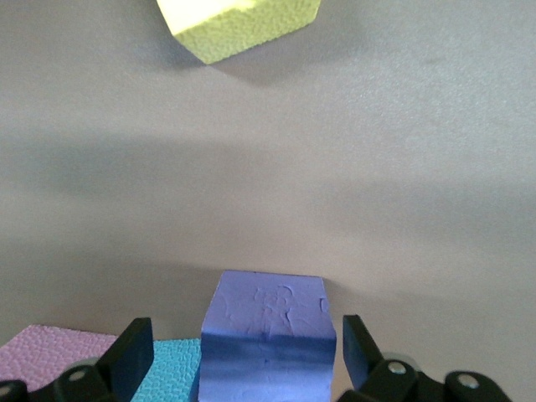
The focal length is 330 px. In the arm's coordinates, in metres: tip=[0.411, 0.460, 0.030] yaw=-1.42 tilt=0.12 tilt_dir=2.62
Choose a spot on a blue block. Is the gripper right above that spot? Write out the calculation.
Blue block: at (269, 337)
Spot straight below the gripper: (248, 320)
Error right in the image ≈ 0.013 m
Error up in the image ≈ 0.009 m (measured parallel to the ground, though from here the point appears below the landing spot)
Image right, in the arm's axes = (cos(yaw), sin(yaw)) = (cos(-1.42), sin(-1.42)) = (0.150, -0.989)
Image up, in the arm's axes = (-sin(yaw), cos(yaw)) = (0.989, 0.150)
Move = error right × image right + error up × image up = 0.013 × (0.150, -0.989) + 0.009 × (0.989, 0.150) = (0.011, -0.012) m
Goal = tip + move = (0.411, 0.460) + (0.011, -0.012) = (0.422, 0.448) m
Distance to move = √(0.011² + (-0.012)²) = 0.016 m
Lined up (within 0.02 m)? 0.016 < 0.02, so yes
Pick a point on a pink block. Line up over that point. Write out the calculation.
Pink block: at (39, 353)
Spot straight below the gripper: (248, 320)
Error right in the image ≈ -0.126 m
Error up in the image ≈ -0.033 m
Image right, in the arm's axes = (cos(yaw), sin(yaw)) = (cos(-1.42), sin(-1.42)) = (0.150, -0.989)
Image up, in the arm's axes = (-sin(yaw), cos(yaw)) = (0.989, 0.150)
Move = error right × image right + error up × image up = -0.126 × (0.150, -0.989) + (-0.033) × (0.989, 0.150) = (-0.052, 0.120) m
Goal = tip + move = (0.411, 0.460) + (-0.052, 0.120) = (0.359, 0.580) m
Distance to move = √((-0.052)² + 0.120²) = 0.131 m
Lined up to begin with (within 0.02 m)? 0.131 ≥ 0.02, so no
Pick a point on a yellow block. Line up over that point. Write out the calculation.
Yellow block: at (216, 29)
Spot straight below the gripper: (248, 320)
Error right in the image ≈ -0.006 m
Error up in the image ≈ 0.131 m
Image right, in the arm's axes = (cos(yaw), sin(yaw)) = (cos(-1.42), sin(-1.42)) = (0.150, -0.989)
Image up, in the arm's axes = (-sin(yaw), cos(yaw)) = (0.989, 0.150)
Move = error right × image right + error up × image up = -0.006 × (0.150, -0.989) + 0.131 × (0.989, 0.150) = (0.129, 0.026) m
Goal = tip + move = (0.411, 0.460) + (0.129, 0.026) = (0.540, 0.486) m
Distance to move = √(0.129² + 0.026²) = 0.132 m
Lined up to begin with (within 0.02 m)? 0.132 ≥ 0.02, so no
